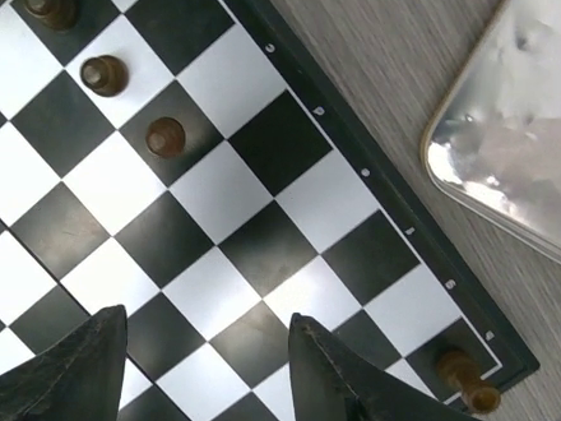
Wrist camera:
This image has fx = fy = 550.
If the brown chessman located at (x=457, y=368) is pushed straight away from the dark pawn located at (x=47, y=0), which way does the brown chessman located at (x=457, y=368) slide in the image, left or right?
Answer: right
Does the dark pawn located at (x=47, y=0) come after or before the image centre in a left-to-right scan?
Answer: before
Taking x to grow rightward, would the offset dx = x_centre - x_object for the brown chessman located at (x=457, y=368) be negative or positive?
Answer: negative
